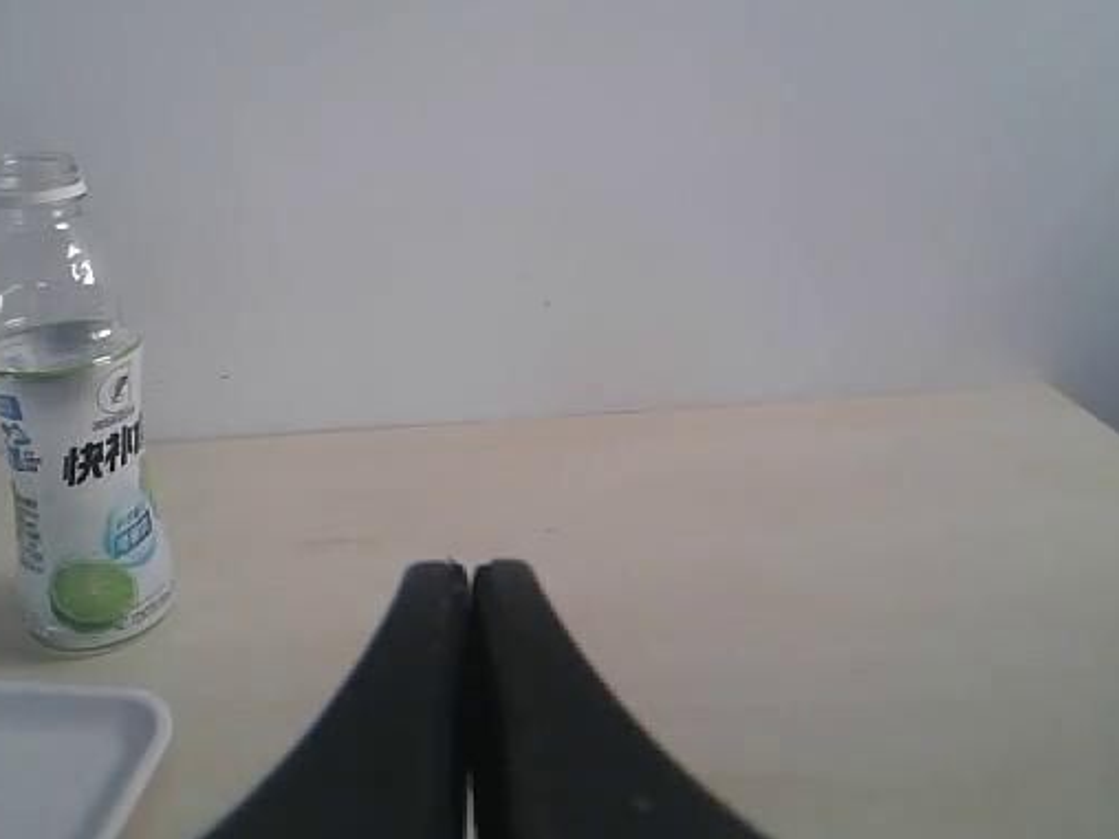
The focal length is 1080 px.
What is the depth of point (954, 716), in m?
0.446
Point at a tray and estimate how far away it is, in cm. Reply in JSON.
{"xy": [89, 736], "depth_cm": 46.0}
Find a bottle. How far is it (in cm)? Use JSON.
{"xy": [69, 448], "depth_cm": 47.7}
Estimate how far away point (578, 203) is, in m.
0.676
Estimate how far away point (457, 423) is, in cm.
73.2
